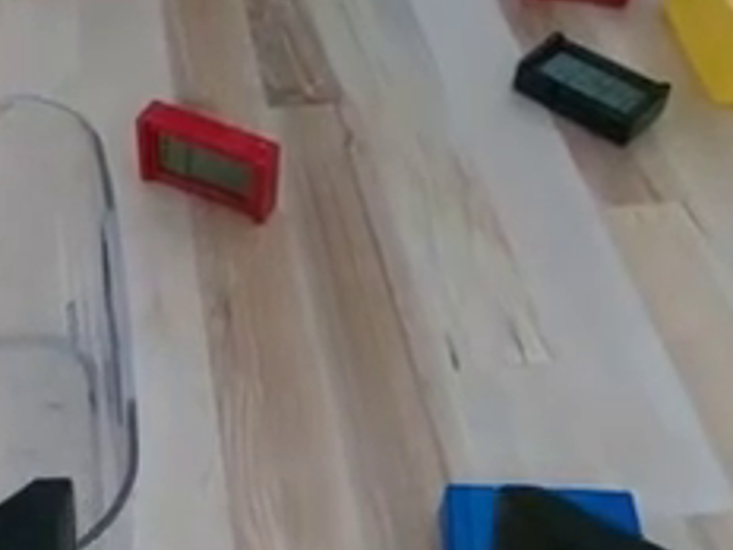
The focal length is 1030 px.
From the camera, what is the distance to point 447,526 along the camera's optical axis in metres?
0.35

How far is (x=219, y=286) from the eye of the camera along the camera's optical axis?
1.381ft

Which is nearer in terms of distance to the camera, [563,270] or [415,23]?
[563,270]

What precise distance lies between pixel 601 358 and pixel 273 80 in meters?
0.21

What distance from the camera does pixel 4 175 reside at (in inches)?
17.79

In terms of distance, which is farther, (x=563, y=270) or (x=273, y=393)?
(x=563, y=270)

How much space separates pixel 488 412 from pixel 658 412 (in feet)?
0.21

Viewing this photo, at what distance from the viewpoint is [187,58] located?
0.52 m

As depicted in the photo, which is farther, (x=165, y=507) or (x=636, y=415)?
(x=636, y=415)

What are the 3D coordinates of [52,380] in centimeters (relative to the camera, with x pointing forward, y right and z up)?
(38.0, -12.1, -4.0)

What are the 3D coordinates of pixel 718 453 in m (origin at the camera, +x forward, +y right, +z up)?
(0.392, 0.124, -0.065)

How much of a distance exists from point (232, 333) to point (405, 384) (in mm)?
71

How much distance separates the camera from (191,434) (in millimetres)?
371

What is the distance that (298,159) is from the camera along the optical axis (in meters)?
0.48

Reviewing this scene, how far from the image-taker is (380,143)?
0.49 m

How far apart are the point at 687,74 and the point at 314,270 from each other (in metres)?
0.23

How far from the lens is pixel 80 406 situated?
37.3 cm
